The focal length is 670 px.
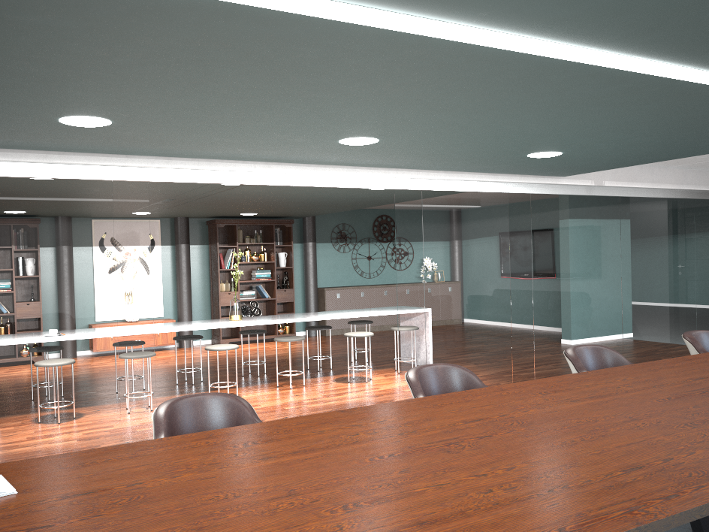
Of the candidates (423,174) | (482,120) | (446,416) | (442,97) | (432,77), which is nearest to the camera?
(446,416)

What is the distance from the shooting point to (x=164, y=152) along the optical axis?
4340 mm

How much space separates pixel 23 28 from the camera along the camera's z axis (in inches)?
79.6

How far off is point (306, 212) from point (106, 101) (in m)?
7.15

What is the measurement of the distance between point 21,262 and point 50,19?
2.60 m

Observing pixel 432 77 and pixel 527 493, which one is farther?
pixel 432 77

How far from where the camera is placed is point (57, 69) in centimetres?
244

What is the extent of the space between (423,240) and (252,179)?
1618 mm

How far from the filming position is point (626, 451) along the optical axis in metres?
2.00

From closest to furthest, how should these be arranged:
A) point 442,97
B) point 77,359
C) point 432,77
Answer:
point 432,77 → point 442,97 → point 77,359

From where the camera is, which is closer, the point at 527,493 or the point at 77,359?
the point at 527,493

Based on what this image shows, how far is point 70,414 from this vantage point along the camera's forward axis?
430 cm

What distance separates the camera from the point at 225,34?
213 cm

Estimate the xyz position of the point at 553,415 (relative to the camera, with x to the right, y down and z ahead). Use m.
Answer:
(0.73, 0.55, 2.46)

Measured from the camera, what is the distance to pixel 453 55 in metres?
2.43

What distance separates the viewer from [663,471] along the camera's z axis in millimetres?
1803

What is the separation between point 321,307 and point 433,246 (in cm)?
591

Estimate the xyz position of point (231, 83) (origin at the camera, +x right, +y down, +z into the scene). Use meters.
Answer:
(-0.50, -0.74, 2.70)

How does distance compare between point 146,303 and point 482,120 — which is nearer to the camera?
point 482,120

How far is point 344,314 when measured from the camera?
7.32 metres

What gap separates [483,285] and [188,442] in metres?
4.22

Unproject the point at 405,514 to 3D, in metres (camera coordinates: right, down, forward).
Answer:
(0.12, 0.58, 1.55)

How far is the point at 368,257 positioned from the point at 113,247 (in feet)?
26.4
